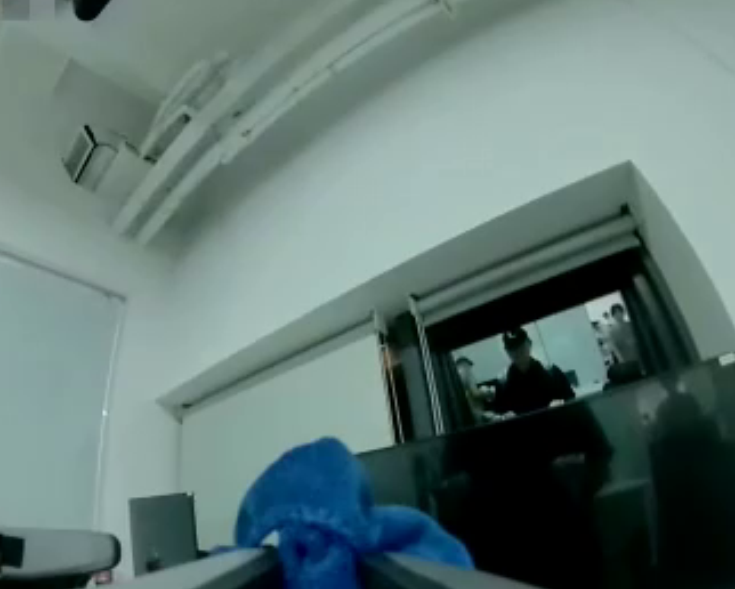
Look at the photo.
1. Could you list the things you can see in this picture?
I can see a blue cloth, gripper jaws, a large glossy dark panel, a smaller grey panel, window blinds, ceiling pipes and a few people seen through or reflected in glass.
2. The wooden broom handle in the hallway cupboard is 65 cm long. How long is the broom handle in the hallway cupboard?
65 cm long
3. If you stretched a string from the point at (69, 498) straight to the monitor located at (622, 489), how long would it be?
~184.9 centimetres
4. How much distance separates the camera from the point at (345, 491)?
~9.8 centimetres
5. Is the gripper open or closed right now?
It looks closed on the item between its jaws.
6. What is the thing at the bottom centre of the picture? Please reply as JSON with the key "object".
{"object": "bunched-up blue cloth"}
